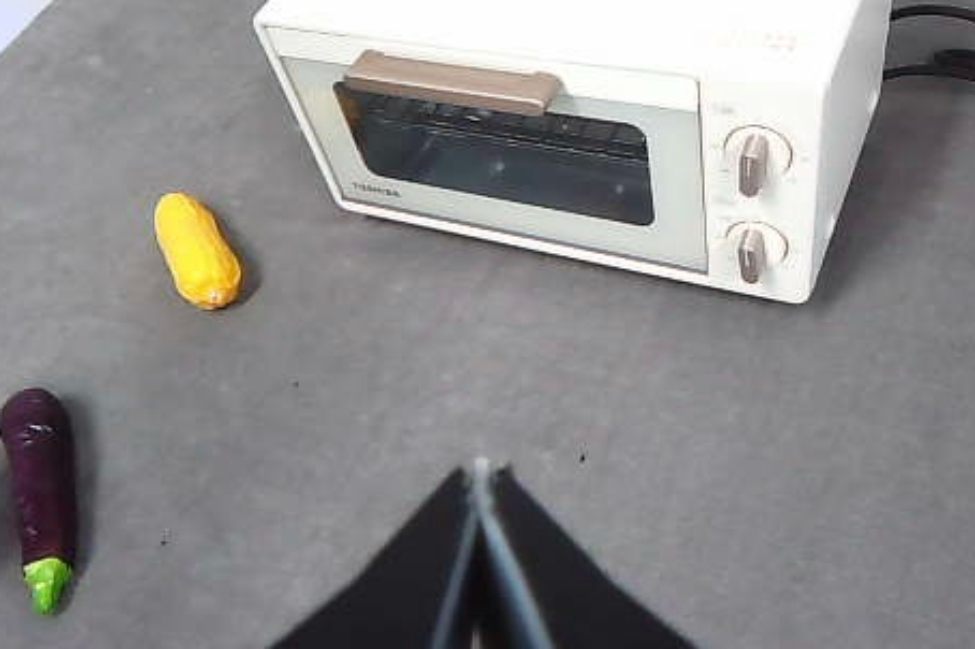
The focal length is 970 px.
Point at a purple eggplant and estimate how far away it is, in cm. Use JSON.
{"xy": [39, 460], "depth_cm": 64.4}
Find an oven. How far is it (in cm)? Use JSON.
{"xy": [591, 59], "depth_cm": 53.3}
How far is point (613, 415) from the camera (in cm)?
62.4
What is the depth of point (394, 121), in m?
0.660
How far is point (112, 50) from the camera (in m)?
1.012
